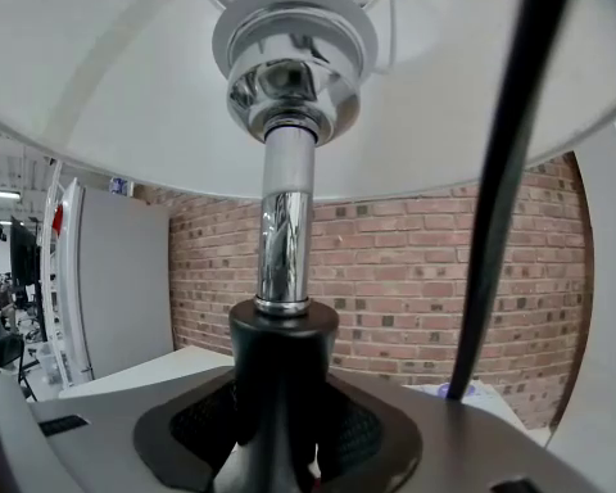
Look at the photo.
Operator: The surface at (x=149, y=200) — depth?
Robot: 116.6 centimeters
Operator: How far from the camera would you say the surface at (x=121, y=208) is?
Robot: 68.5 centimeters
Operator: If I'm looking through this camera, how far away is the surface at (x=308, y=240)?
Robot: 7.1 centimeters
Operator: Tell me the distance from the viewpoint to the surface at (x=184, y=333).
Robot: 94.5 centimeters
